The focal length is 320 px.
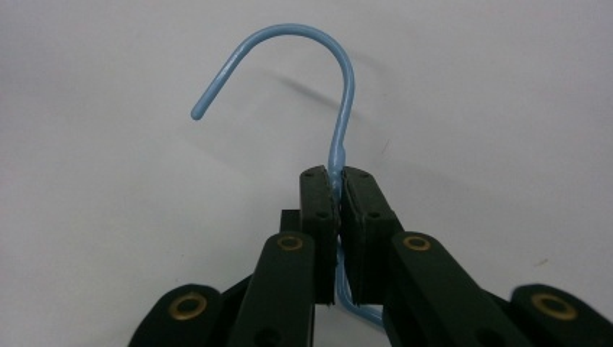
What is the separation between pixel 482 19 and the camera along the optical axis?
0.154m

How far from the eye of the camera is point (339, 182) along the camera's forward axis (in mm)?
97

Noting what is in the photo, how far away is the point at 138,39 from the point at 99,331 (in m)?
0.136

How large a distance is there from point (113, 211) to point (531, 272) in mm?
170

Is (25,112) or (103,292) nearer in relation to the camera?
(103,292)

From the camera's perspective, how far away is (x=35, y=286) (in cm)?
12.6

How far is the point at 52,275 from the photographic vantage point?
12.7 centimetres

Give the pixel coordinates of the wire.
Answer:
(346, 80)

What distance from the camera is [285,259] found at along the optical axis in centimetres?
6.5

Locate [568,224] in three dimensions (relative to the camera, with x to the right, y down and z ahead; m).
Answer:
(0.104, 0.020, 0.123)

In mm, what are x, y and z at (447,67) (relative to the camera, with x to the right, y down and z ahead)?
(66, -50, 147)

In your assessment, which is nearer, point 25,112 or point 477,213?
point 477,213

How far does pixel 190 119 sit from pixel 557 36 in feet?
0.585

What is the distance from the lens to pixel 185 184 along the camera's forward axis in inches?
5.36

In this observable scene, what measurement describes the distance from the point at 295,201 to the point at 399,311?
7.1 cm

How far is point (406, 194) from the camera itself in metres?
0.130

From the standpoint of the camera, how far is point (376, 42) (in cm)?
15.3
